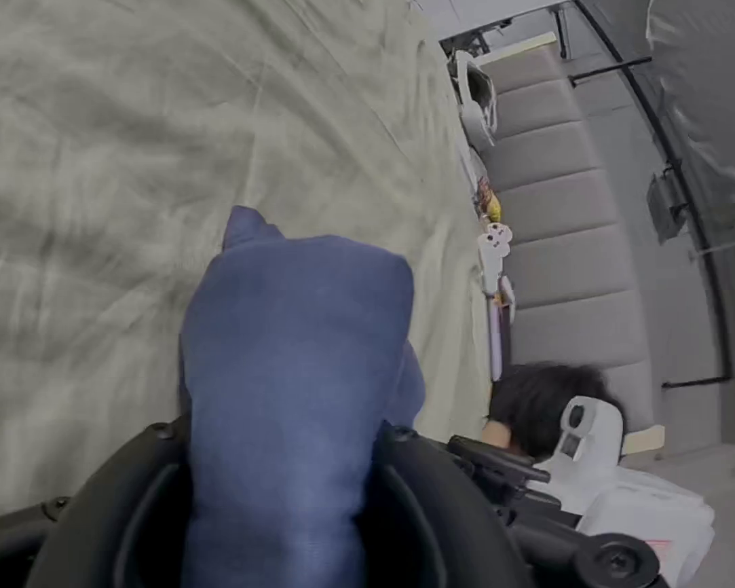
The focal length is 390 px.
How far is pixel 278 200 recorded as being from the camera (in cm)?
16.0

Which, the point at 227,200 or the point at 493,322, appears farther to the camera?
the point at 493,322

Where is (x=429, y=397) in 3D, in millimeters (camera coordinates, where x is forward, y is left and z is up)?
(332, -56, -90)

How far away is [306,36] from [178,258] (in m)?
0.186

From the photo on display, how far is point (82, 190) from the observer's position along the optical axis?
0.077 m

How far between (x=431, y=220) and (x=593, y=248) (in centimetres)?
64.3

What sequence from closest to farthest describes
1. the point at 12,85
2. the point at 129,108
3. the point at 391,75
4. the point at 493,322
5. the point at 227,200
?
the point at 12,85 < the point at 129,108 < the point at 227,200 < the point at 391,75 < the point at 493,322

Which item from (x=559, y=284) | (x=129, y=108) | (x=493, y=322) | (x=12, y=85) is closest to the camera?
(x=12, y=85)

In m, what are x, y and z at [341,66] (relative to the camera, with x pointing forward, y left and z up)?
(0.254, 0.013, 0.168)

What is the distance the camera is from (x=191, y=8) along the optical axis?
0.116 meters

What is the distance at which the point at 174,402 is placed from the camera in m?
0.098

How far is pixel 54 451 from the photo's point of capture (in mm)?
65

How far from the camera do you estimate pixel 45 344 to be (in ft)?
0.217

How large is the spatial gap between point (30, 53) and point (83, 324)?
0.248 ft

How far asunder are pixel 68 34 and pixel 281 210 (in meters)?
0.110

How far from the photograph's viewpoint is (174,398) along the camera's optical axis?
9.8 cm

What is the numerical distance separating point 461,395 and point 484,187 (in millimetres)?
552

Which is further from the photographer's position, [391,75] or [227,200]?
[391,75]

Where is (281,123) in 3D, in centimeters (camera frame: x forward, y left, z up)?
(16.9, 3.9, 8.2)

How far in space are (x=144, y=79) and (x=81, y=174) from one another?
0.142 feet

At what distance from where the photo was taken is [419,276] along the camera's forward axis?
343 millimetres

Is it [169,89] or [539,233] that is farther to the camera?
[539,233]

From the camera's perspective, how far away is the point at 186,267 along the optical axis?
11.0 cm
